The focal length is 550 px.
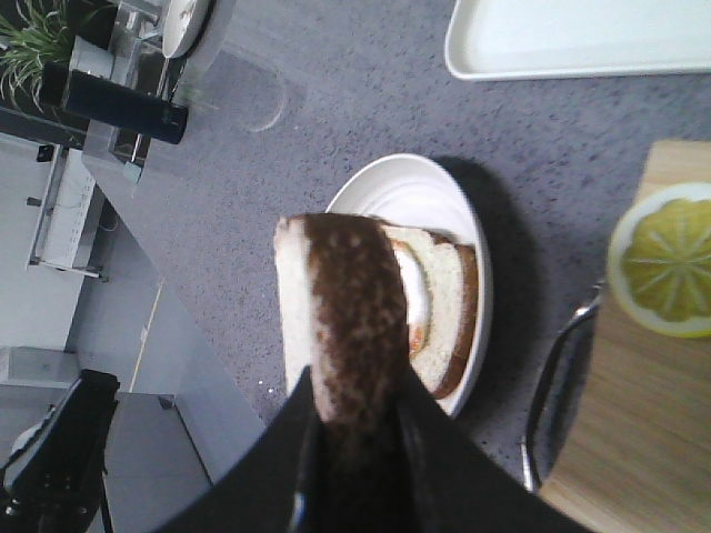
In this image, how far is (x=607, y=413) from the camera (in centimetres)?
21.9

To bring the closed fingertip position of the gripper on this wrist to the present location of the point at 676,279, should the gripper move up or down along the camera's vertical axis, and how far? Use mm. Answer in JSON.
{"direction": "up", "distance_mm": 22}

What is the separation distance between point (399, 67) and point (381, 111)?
3.6 cm

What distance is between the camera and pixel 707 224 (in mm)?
201

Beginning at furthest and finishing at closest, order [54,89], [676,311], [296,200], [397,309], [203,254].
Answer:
[54,89] → [203,254] → [296,200] → [676,311] → [397,309]

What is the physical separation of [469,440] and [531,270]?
0.716 ft

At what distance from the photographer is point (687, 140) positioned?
23.4 centimetres

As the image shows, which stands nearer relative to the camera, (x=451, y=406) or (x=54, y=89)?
(x=451, y=406)

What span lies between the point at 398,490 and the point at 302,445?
21 millimetres

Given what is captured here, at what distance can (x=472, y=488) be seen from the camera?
2.70 inches

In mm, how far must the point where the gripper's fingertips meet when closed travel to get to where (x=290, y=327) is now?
30

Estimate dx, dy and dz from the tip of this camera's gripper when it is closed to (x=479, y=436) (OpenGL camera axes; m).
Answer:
(0.064, -0.065, -0.173)

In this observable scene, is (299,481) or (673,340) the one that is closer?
(299,481)

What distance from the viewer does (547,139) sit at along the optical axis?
0.295 m

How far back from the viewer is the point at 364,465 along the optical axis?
0.089 m

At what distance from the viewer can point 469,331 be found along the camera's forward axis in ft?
0.944

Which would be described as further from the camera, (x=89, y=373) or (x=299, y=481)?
(x=89, y=373)

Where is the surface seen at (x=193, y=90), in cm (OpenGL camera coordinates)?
(-27.7, 28.6, -96.3)

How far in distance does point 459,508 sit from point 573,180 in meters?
0.243

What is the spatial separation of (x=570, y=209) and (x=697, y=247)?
7.6 centimetres

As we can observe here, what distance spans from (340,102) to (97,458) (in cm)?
34.2

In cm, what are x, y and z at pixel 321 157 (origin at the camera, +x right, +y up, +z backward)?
(-2.8, 9.0, -50.8)

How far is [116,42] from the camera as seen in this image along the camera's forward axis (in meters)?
2.063

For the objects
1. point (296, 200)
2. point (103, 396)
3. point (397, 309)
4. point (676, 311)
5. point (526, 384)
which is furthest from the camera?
point (296, 200)

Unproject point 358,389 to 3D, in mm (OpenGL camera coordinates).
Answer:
(1, -22, -90)

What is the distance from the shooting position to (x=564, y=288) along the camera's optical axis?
26.6 centimetres

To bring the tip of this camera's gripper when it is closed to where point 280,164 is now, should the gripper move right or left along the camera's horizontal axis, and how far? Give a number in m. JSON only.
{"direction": "left", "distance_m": 0.079}
